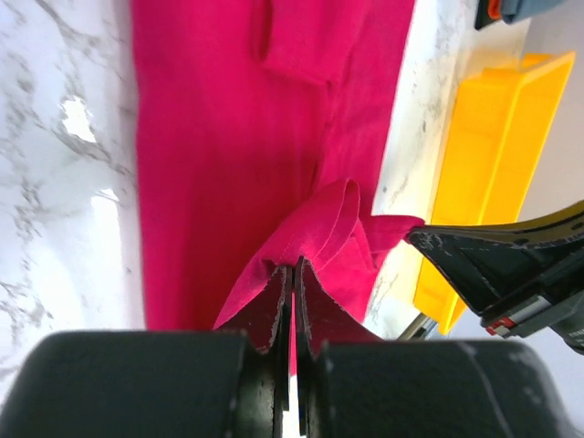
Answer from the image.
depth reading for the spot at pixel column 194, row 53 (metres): 0.153
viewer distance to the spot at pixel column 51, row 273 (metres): 0.152
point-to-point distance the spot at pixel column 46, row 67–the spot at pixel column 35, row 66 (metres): 0.003
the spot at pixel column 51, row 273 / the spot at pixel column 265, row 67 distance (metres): 0.137
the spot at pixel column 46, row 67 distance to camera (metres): 0.126
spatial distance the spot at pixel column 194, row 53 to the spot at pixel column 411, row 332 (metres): 0.596
